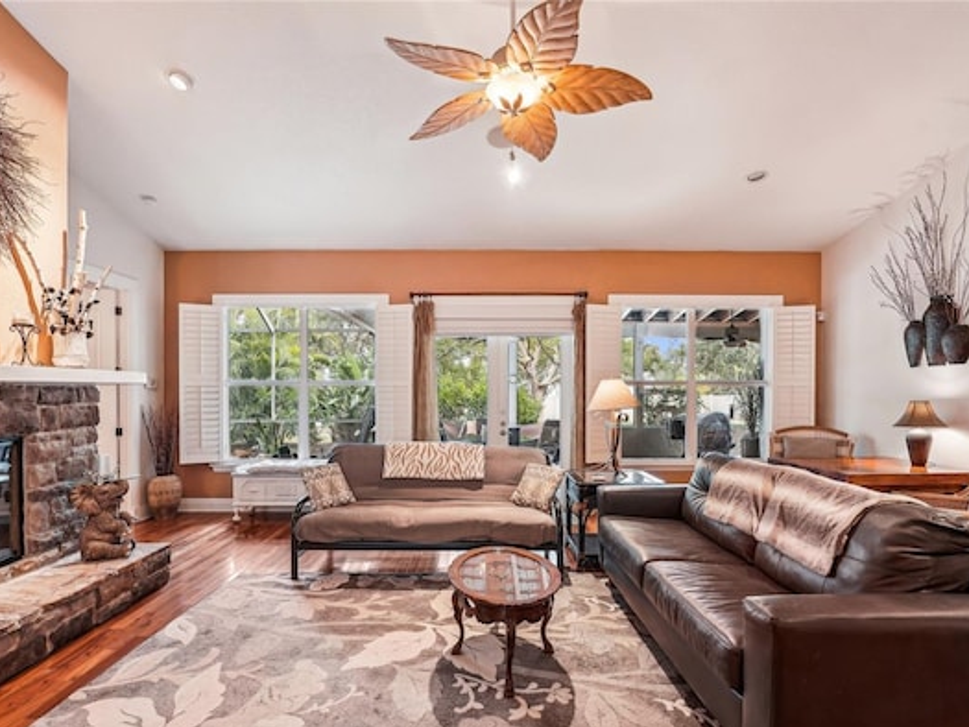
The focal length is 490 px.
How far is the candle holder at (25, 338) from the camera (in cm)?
261.0
